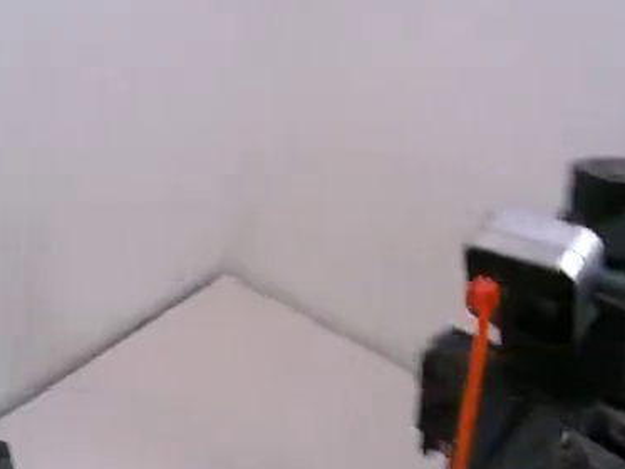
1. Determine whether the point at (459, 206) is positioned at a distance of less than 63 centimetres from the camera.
No.
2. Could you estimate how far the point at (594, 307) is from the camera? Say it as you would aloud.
Twenty-three centimetres.
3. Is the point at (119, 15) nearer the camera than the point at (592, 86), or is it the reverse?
The point at (119, 15).
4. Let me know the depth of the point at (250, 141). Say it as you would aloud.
Ninety-eight centimetres.
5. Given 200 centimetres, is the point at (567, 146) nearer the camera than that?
Yes.
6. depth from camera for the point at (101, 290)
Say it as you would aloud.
Seventy-seven centimetres.
